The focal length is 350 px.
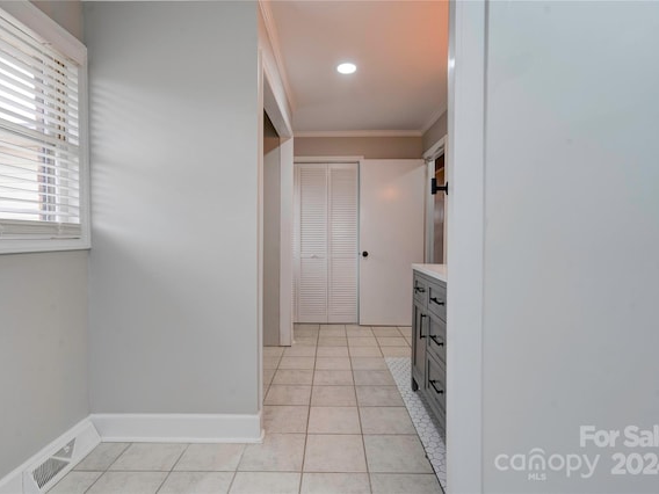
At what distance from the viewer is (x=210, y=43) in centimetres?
183

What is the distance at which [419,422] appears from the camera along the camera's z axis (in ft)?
6.84

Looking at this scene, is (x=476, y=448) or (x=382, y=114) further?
(x=382, y=114)

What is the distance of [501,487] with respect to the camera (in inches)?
41.9

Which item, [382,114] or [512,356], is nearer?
[512,356]

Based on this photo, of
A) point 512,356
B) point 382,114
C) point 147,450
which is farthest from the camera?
point 382,114

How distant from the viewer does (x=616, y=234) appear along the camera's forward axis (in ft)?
3.41

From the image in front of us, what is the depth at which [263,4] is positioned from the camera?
197 cm

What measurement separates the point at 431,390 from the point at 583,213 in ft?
4.55

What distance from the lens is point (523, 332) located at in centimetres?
105

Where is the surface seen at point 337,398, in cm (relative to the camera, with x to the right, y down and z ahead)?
(5, 105, 242)

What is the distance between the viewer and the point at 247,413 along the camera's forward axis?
1879 mm

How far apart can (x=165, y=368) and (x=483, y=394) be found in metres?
1.59

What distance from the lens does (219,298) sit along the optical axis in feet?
6.13

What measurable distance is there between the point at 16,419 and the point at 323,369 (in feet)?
6.59

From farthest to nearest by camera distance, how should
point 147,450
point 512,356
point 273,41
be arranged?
point 273,41 > point 147,450 > point 512,356

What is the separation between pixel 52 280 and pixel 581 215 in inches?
83.6

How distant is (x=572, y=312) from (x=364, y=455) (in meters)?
1.25

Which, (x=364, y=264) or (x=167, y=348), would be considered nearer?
(x=167, y=348)

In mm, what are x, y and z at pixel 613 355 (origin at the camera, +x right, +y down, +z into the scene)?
(845, 323, 1047)

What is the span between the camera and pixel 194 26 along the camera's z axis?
1.83 meters

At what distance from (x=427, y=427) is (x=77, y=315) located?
1994 mm

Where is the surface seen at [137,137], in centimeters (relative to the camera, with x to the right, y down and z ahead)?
(-102, -58, 185)
